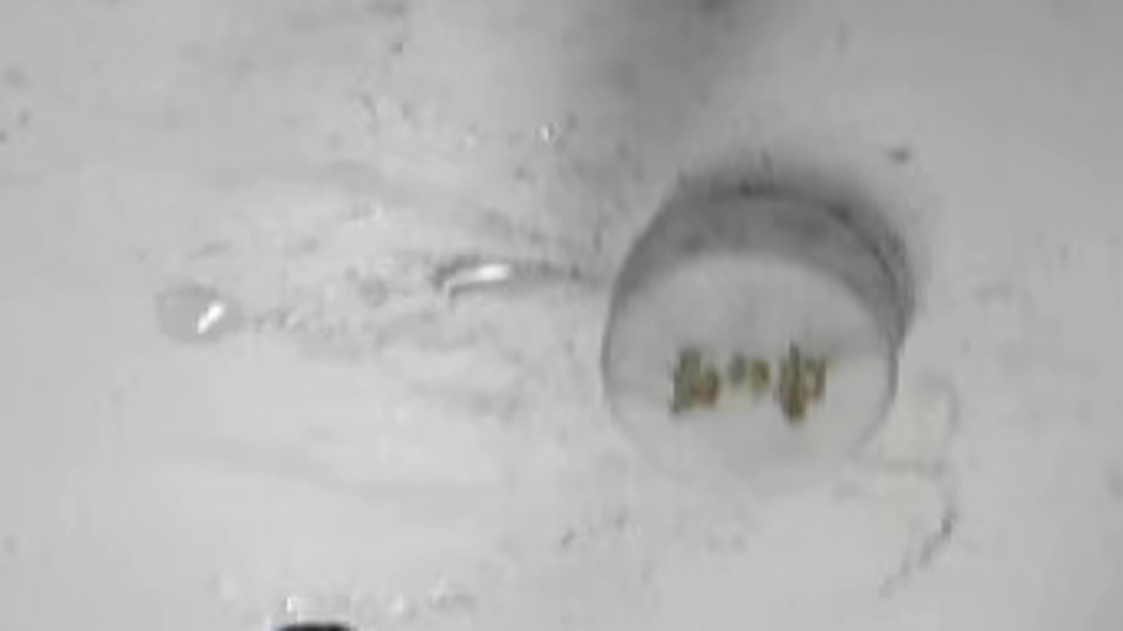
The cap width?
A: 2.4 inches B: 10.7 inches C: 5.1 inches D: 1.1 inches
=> D: 1.1 inches
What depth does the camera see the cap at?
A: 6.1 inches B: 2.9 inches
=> A: 6.1 inches
